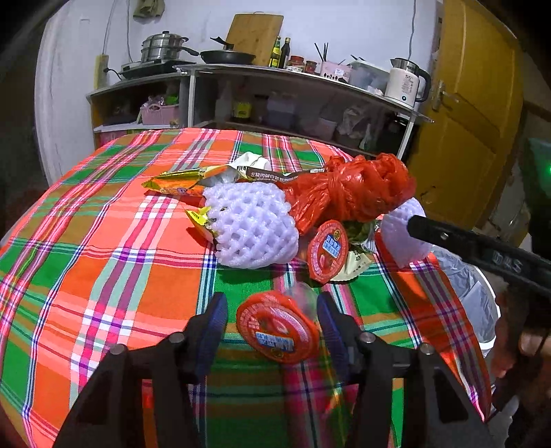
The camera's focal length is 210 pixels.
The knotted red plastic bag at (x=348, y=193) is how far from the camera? 14 cm
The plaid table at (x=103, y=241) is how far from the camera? 15 cm
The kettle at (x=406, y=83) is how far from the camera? 57 cm
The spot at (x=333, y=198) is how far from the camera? 15 cm
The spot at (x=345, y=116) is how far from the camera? 93 cm
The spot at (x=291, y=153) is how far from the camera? 39 cm
